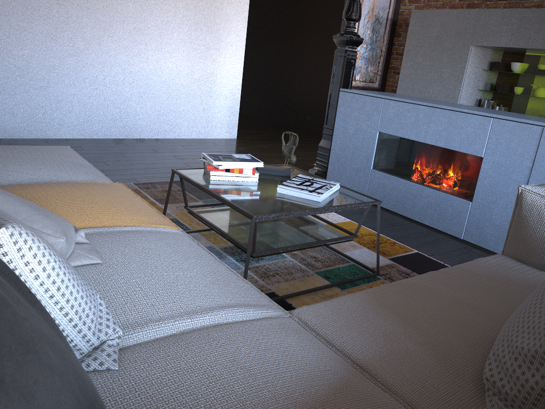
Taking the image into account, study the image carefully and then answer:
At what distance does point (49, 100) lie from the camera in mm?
4606

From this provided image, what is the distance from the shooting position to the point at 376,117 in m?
3.64

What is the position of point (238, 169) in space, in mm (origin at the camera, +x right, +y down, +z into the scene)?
(-168, -186, 2310)

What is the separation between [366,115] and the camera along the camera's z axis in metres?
3.72

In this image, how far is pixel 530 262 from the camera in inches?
70.4

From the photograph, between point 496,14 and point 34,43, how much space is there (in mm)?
4733

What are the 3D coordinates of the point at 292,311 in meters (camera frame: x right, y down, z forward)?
(0.06, 0.28, 1.29)

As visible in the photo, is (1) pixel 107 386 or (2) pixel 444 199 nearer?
(1) pixel 107 386

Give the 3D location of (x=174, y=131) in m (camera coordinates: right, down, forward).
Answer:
(-1.13, -0.88, 5.48)

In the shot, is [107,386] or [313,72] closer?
[107,386]

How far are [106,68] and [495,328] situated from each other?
4.59 m

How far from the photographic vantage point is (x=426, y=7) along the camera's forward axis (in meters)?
6.60

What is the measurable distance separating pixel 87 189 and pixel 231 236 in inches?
25.3

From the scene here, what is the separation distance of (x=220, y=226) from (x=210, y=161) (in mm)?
320

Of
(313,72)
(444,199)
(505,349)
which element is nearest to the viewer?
(505,349)

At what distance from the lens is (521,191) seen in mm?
1845

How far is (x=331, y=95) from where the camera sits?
427 cm

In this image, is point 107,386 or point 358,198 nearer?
point 107,386

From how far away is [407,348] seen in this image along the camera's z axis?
1.12 metres

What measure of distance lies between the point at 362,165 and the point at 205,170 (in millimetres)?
1715

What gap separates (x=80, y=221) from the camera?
1601mm

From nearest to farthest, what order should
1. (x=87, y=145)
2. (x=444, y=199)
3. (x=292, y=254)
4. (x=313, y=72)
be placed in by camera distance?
(x=292, y=254) → (x=444, y=199) → (x=87, y=145) → (x=313, y=72)

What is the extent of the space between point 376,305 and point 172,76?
452cm
